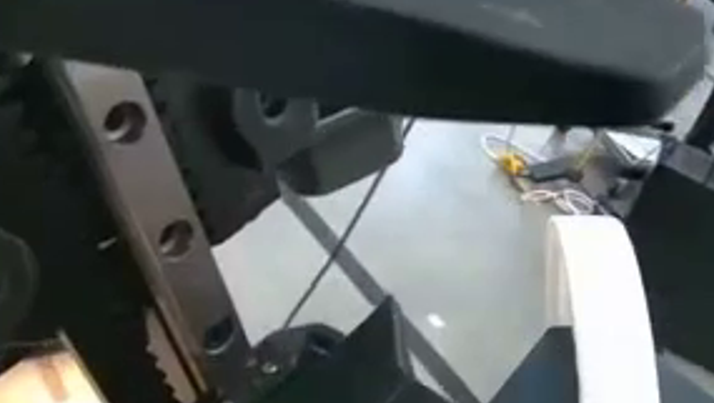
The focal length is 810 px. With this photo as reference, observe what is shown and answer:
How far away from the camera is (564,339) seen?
9.7 centimetres

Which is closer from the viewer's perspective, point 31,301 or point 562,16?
point 562,16

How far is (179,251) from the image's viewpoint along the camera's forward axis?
0.462 ft

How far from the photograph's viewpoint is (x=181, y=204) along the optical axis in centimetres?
13.6

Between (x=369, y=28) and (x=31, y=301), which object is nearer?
(x=369, y=28)

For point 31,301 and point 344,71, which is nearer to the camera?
point 344,71

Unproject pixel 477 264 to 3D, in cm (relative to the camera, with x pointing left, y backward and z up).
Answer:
(-39.9, -262.1, -20.6)

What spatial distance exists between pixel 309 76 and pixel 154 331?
0.305 ft

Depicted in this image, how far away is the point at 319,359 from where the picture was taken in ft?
0.521

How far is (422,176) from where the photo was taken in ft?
9.820

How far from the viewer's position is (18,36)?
73 millimetres

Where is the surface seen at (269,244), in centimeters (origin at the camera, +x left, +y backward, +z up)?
(23.9, -243.4, -12.5)

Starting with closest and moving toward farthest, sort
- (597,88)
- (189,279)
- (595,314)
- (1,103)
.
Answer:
(597,88), (595,314), (1,103), (189,279)

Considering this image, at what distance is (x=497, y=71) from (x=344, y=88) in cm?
1.2

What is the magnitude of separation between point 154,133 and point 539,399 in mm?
73

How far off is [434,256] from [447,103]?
2.539 m

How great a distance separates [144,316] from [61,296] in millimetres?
14

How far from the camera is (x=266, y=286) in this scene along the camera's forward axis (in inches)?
89.51

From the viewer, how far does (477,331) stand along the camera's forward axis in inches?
91.41

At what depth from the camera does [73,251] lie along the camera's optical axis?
133 mm

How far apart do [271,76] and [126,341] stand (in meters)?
0.091

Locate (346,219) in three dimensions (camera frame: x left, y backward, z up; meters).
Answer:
(0.019, -2.633, -0.057)

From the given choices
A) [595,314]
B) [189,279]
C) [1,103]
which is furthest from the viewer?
[189,279]
